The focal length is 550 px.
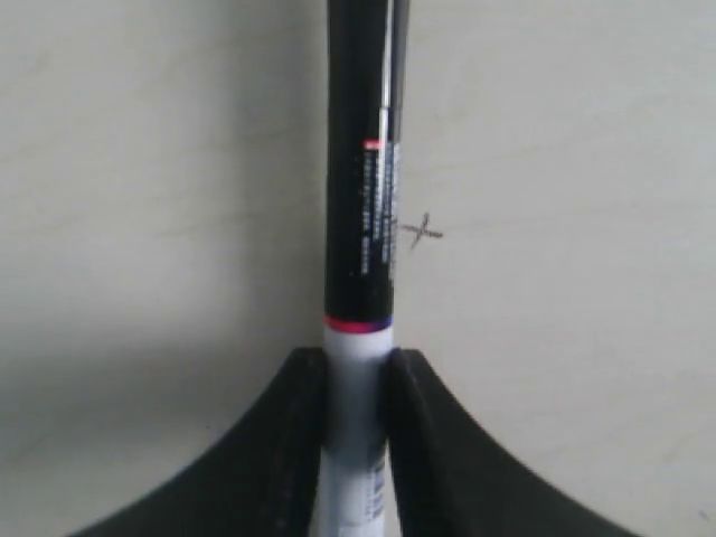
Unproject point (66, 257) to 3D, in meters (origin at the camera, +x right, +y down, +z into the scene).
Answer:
(-0.065, 0.003, 0.125)

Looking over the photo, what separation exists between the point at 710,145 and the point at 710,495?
8.7 centimetres

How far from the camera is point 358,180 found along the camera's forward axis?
9.7 cm

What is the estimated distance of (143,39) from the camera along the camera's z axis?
0.117 m

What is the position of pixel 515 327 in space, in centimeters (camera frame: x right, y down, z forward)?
(3.7, 2.0, 13.0)

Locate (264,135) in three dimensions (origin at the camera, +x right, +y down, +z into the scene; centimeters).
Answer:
(-2.0, -2.4, 12.1)

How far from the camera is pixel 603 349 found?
0.131 meters

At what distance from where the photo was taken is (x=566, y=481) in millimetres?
138

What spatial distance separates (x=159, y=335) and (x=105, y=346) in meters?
0.013

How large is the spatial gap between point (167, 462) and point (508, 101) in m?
0.116

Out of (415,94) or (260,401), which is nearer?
(260,401)

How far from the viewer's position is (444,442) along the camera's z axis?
80 millimetres

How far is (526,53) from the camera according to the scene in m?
0.119

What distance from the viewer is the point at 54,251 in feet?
0.410

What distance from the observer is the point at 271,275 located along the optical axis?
0.127 meters

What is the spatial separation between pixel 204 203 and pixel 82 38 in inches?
1.65

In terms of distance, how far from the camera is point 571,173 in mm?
123

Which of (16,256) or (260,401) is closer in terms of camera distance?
(260,401)

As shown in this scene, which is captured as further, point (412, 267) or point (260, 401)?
point (412, 267)

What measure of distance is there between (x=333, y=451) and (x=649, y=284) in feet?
0.266

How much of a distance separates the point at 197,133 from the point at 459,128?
0.057 m
